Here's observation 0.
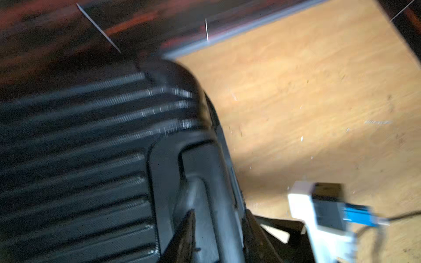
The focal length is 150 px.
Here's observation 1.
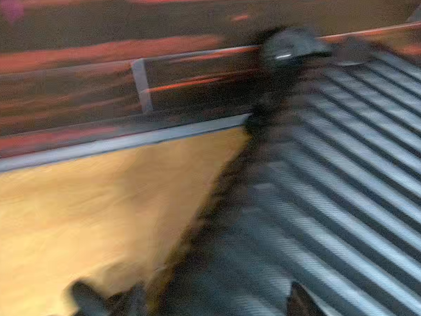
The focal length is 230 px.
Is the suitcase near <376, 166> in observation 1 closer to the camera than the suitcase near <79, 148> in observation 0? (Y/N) N
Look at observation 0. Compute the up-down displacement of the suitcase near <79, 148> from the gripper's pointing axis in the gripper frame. 0.012 metres up
